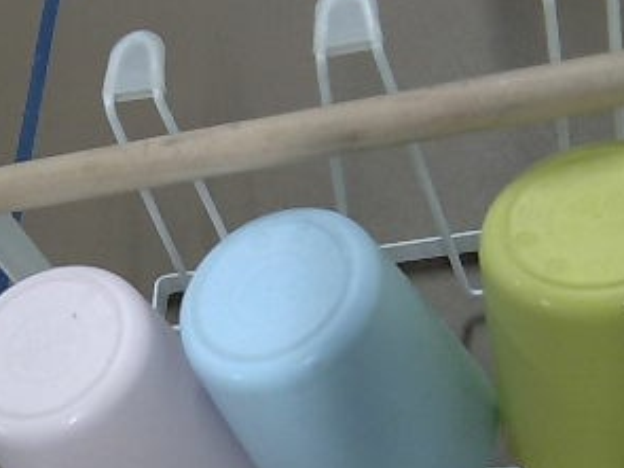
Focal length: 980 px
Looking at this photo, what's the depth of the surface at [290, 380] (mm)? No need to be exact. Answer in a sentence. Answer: By my estimate, the surface at [290, 380] is 236 mm from the camera.
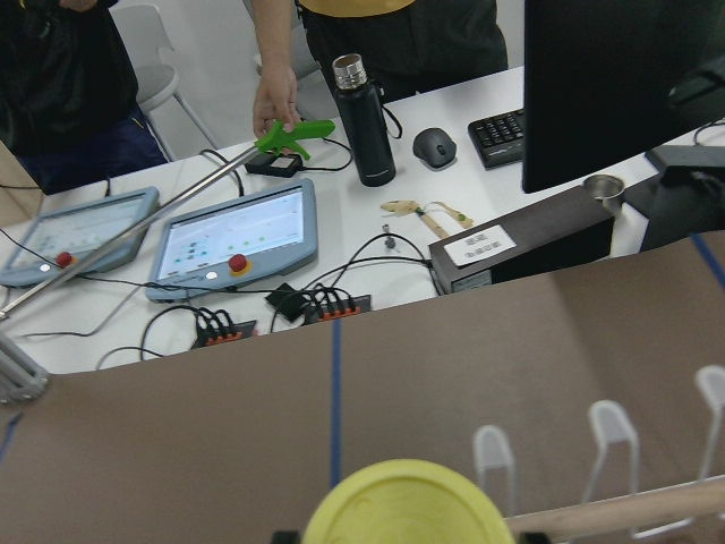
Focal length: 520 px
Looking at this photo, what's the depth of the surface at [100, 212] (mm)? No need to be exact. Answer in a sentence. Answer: By my estimate, the surface at [100, 212] is 1096 mm from the camera.
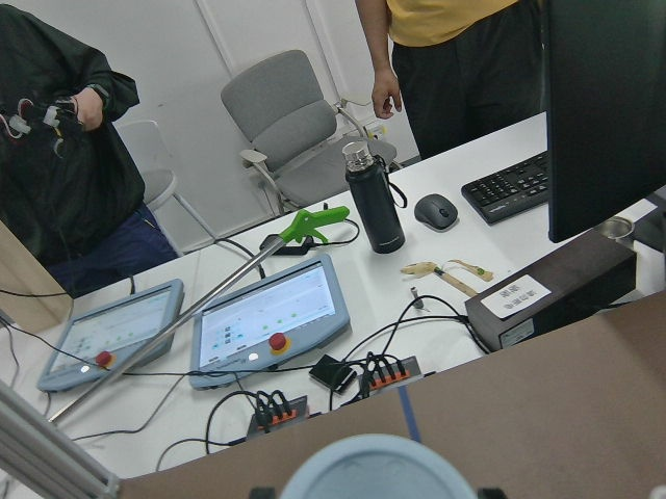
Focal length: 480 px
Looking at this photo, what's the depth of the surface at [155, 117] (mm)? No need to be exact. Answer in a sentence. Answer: By my estimate, the surface at [155, 117] is 2203 mm from the camera.
